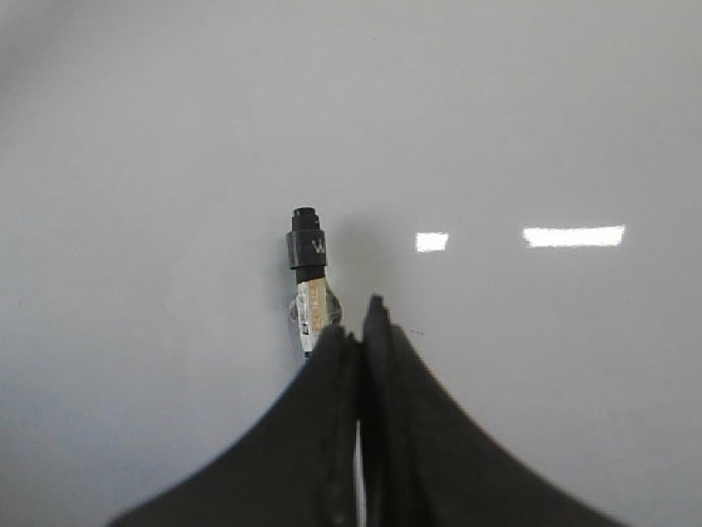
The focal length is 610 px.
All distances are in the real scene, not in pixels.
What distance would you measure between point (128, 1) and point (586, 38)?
0.941 ft

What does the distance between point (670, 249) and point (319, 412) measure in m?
0.335

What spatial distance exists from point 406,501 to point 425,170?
1.027 ft

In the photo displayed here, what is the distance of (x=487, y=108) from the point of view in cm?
37.1

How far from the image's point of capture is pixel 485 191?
1.208ft

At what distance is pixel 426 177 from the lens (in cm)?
37.1

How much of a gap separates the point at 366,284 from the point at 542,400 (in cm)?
12.2

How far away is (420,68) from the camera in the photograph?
0.375m

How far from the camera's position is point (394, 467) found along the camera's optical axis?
0.079m

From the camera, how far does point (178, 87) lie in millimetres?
382

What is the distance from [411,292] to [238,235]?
0.361 ft

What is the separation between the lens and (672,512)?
1.160 feet

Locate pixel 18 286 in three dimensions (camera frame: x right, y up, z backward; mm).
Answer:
(-199, -13, -377)

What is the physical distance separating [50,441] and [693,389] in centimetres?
37.2

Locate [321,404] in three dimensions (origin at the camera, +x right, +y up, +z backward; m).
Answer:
(-0.004, -0.020, -0.090)

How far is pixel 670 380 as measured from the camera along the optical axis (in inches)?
14.03

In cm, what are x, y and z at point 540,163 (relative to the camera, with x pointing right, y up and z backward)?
(11.5, 6.0, -36.8)

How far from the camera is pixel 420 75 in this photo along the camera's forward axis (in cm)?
37.4
